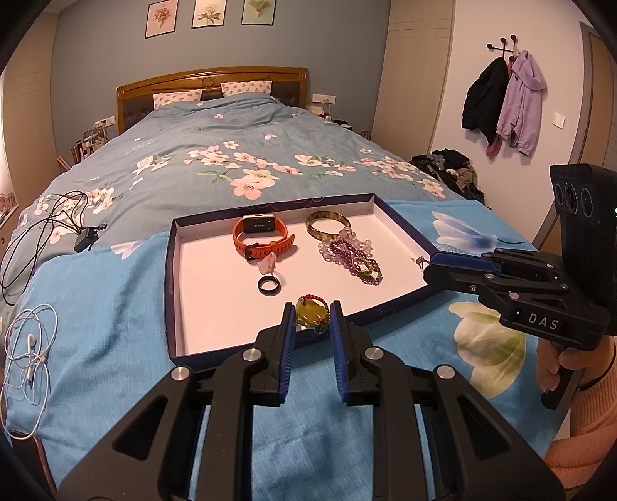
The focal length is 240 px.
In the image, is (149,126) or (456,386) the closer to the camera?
(456,386)

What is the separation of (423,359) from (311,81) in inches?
96.09

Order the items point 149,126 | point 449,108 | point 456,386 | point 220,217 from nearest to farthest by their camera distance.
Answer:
1. point 456,386
2. point 220,217
3. point 149,126
4. point 449,108

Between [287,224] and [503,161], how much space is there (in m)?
1.678

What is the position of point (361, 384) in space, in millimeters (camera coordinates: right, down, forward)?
(17, 45, 68)

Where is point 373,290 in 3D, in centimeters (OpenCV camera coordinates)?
(6.7, 4.5, 24.5)

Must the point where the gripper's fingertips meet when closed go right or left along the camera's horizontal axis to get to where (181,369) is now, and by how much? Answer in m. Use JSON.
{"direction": "left", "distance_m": 0.045}

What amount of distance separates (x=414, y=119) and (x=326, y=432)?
2.363 metres

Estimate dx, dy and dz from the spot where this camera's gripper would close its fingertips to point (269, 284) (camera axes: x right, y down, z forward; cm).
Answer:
(-4.2, 0.2, 10.6)

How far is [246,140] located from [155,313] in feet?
2.888

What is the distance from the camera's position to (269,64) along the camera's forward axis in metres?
1.673

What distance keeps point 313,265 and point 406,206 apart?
0.762 feet

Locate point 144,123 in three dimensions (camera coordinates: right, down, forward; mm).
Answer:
(-1169, -875, 1181)

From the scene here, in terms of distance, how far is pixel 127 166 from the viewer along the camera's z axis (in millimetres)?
646

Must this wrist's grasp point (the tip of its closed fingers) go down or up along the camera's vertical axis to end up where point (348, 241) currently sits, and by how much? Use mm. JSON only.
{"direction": "up", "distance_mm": 44}

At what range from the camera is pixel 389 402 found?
0.181 feet

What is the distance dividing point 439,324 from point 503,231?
0.360 meters

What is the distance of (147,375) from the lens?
0.458ft

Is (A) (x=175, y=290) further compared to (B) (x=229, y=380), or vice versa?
(A) (x=175, y=290)

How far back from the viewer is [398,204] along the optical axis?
0.397 meters

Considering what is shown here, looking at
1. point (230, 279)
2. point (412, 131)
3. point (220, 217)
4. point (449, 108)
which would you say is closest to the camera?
point (230, 279)

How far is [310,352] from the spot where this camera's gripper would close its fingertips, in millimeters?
75

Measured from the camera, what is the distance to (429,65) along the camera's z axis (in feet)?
4.690

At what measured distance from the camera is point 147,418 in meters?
0.043

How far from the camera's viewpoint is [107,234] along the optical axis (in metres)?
0.360

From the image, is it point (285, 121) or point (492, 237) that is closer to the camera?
point (492, 237)

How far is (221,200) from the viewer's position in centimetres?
46.2
